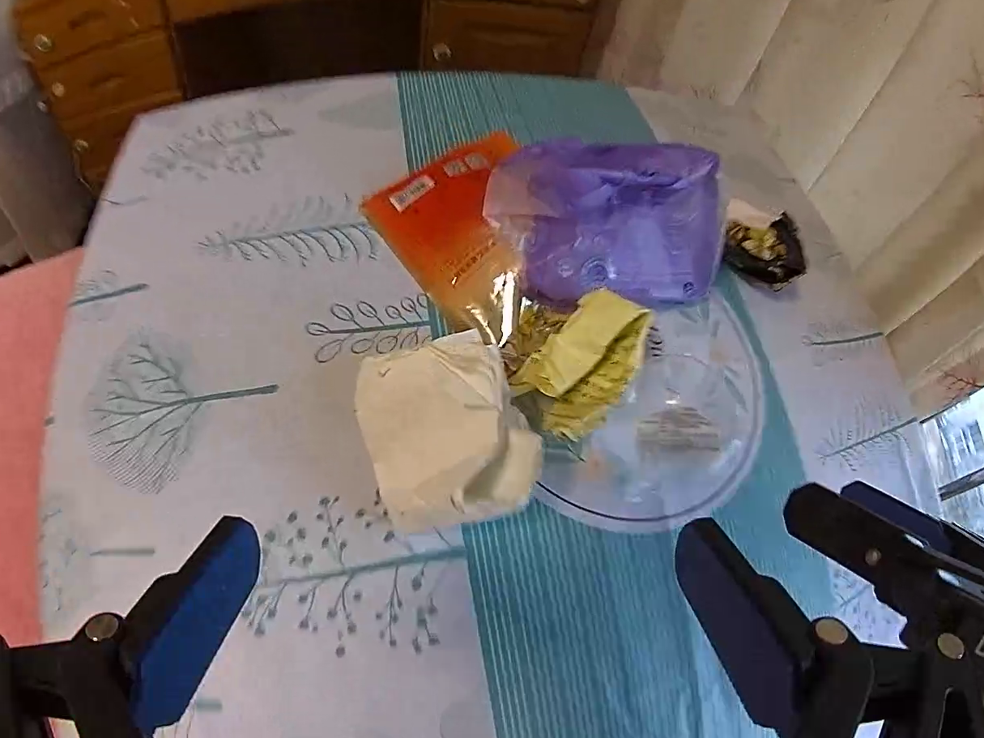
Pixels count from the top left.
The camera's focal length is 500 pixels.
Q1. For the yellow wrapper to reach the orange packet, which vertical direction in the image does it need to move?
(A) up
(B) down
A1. (A) up

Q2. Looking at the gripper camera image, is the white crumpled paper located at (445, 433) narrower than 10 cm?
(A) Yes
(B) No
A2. (A) Yes

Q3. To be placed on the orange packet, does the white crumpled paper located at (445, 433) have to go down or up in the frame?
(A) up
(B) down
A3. (A) up

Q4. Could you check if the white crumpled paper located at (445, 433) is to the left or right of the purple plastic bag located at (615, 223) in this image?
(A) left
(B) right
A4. (A) left

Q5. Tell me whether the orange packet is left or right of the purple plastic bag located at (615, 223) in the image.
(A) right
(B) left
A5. (B) left

